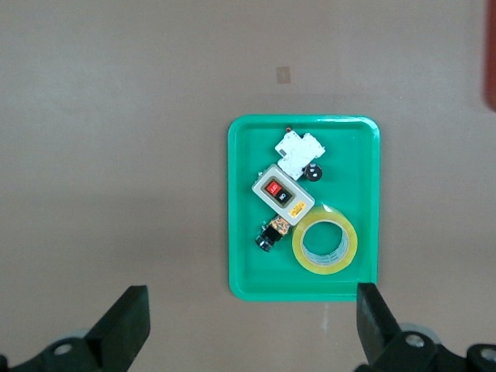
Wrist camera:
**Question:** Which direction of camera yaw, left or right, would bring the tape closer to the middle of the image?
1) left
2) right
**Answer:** 2

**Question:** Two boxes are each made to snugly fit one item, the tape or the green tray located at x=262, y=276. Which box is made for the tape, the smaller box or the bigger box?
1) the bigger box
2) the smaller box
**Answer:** 2

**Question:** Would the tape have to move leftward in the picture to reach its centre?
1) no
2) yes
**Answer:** 2

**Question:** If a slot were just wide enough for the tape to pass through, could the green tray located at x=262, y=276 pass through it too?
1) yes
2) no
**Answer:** 2

